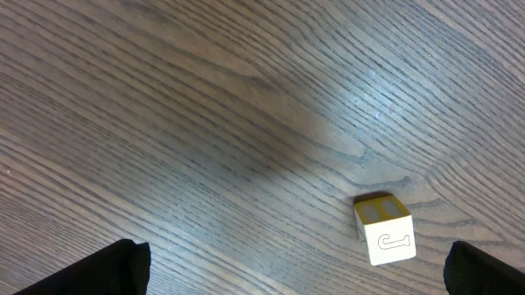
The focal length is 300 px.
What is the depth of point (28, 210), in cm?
20.7
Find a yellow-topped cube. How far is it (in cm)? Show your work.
Position in the image: (385, 227)
Opposite edges: (378, 193), (392, 262)
Span in pixels = √((392 - 378)² + (262 - 193)²) = 70 px
True span ≈ 4.6 cm
Depth = focal length · true span / span in pixels = 300 · 4.6 / 70 = 19.7 cm
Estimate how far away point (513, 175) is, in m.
0.205
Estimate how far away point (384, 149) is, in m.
0.199
